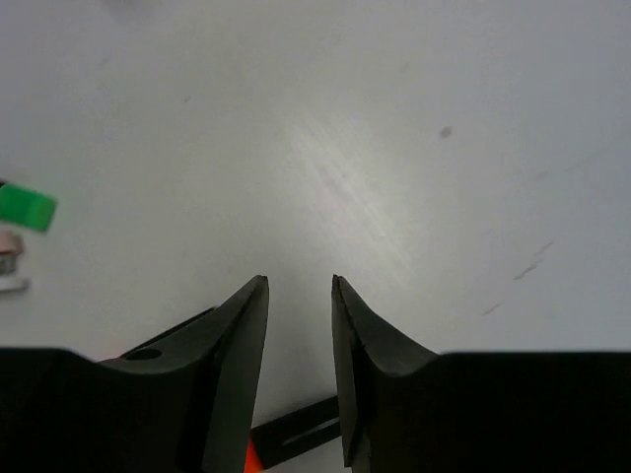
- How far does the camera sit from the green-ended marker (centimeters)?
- 26.6 cm
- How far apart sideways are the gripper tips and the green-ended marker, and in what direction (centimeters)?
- left by 19.7 cm
